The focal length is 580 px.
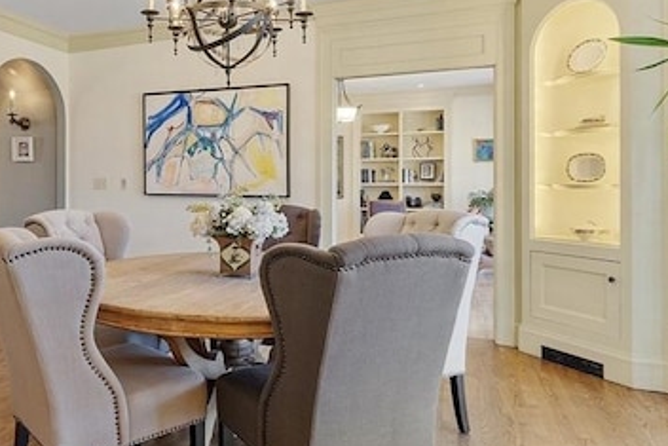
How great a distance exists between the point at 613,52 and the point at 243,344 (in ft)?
9.25

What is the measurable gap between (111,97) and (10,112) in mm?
1191

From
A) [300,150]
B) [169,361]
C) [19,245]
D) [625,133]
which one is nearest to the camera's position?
[19,245]

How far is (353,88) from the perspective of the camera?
8.19 metres

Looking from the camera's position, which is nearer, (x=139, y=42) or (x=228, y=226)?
(x=228, y=226)

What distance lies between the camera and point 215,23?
2.43m

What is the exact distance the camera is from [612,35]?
12.5ft

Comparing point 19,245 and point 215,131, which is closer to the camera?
point 19,245

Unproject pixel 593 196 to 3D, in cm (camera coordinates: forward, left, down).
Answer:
(406, -159, -19)

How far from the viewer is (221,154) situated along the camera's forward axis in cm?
469

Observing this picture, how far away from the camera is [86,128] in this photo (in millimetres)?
4984

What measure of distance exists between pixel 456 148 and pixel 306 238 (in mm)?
5252

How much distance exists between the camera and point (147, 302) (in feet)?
6.38

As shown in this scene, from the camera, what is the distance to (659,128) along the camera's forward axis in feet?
11.4

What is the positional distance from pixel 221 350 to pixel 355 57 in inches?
106

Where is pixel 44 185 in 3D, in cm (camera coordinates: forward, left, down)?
(518, 277, -35)

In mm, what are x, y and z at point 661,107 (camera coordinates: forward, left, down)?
(3456, -1703, -635)

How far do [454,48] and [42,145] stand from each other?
3765 mm

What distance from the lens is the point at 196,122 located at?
472cm

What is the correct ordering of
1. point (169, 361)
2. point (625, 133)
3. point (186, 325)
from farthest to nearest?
point (625, 133) > point (169, 361) > point (186, 325)

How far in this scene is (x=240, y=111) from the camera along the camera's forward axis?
4.63 meters

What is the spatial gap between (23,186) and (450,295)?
15.9 ft

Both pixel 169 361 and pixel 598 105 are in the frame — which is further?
pixel 598 105
